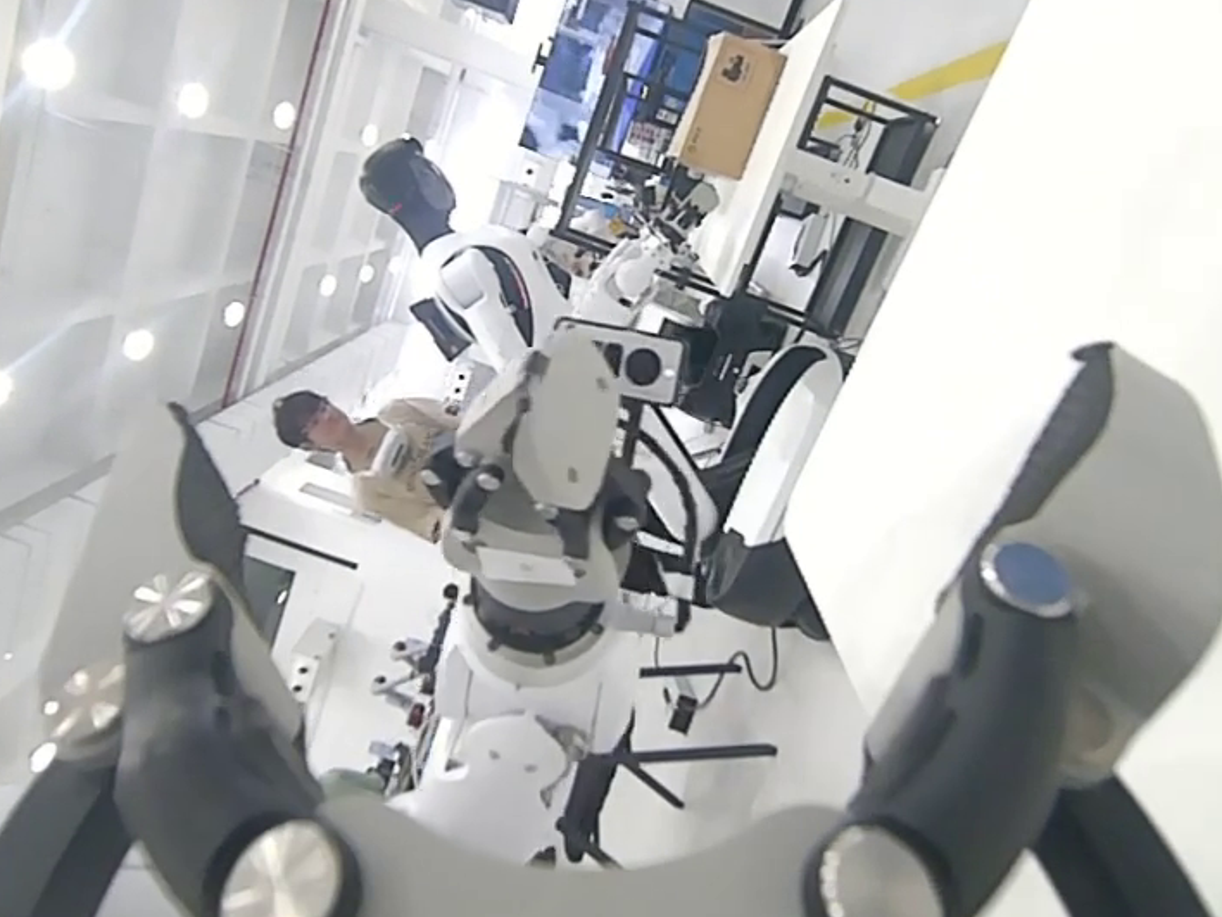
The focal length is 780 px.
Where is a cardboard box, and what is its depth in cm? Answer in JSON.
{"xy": [737, 82], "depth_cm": 186.0}
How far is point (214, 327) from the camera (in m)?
5.020
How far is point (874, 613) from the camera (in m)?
0.447
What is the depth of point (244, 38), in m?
4.343
